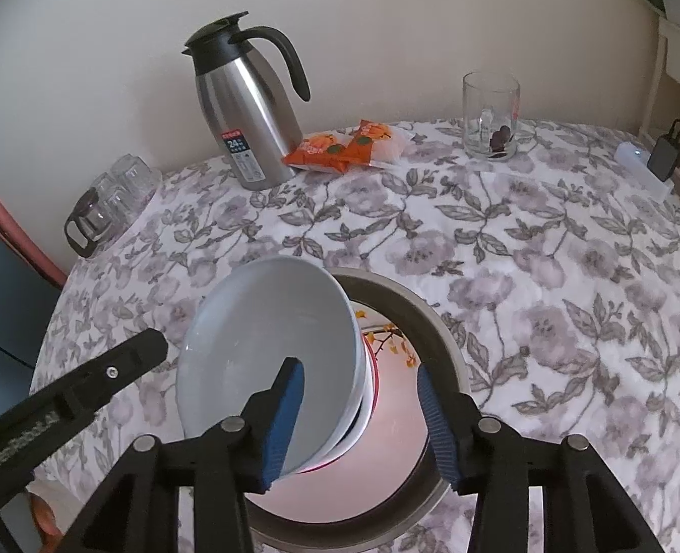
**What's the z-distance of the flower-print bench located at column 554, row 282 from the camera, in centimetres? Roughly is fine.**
27

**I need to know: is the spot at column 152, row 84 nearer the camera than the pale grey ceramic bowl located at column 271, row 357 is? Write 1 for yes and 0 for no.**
0

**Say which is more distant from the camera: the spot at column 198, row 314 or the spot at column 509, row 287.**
spot at column 509, row 287

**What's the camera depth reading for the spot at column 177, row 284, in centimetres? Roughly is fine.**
41

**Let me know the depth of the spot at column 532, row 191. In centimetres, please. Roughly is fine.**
34

